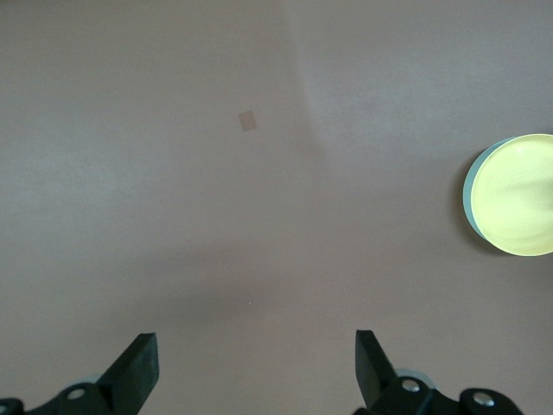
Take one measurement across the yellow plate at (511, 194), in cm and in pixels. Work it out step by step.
Actual size ≈ 18.0 cm
Edges: (511, 139), (511, 252)
Apparent size = 252 − 139 = 113 px
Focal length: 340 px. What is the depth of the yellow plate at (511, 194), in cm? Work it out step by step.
Distance = focal length × actual size ÷ apparent size = 340 × 18.0 ÷ 113 = 54.2 cm
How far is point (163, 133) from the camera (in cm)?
54.6
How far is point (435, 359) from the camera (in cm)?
57.0
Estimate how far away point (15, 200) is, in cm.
56.9
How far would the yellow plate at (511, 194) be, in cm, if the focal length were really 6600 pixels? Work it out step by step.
Distance = focal length × actual size ÷ apparent size = 6600 × 18.0 ÷ 113 = 1051.3 cm
